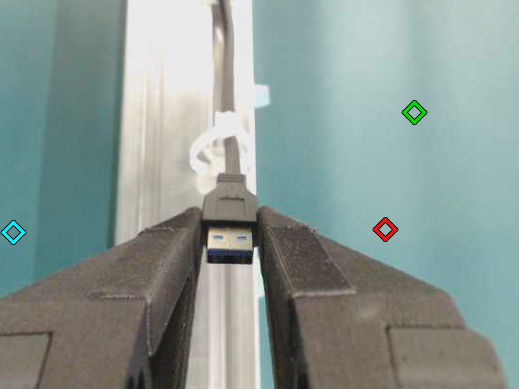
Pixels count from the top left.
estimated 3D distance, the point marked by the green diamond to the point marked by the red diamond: 6 centimeters
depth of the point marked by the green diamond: 30 centimeters
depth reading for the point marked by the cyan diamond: 28 centimeters
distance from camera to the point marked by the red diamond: 28 centimeters
